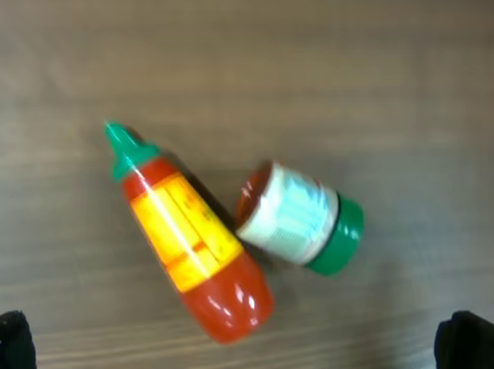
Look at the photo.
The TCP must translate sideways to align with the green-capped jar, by 4.4 cm to the right.
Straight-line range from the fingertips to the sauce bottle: 20.7 cm.
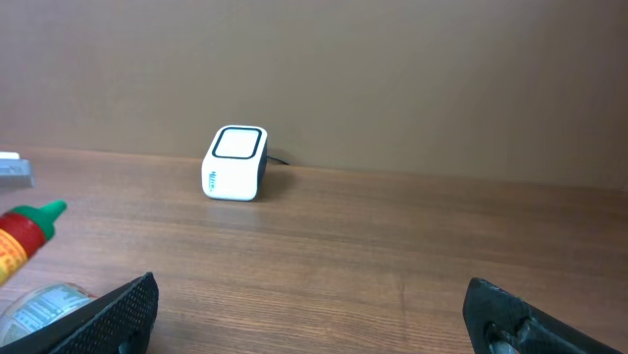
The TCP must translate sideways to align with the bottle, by 18.1 cm to the left.
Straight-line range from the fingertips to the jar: 24.0 cm.
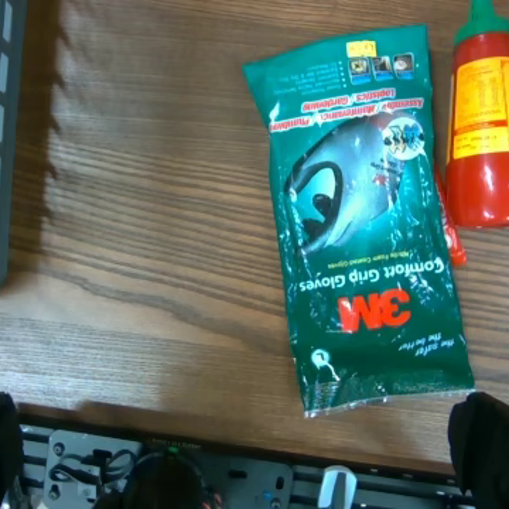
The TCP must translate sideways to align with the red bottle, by 17.4 cm to the right.
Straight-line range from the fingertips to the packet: 28.9 cm.
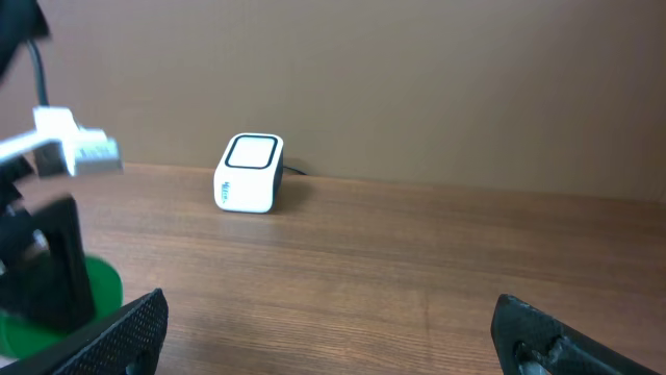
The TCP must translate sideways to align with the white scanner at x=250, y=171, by 12.0 cm to the left.
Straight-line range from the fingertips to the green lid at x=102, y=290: 19.3 cm.
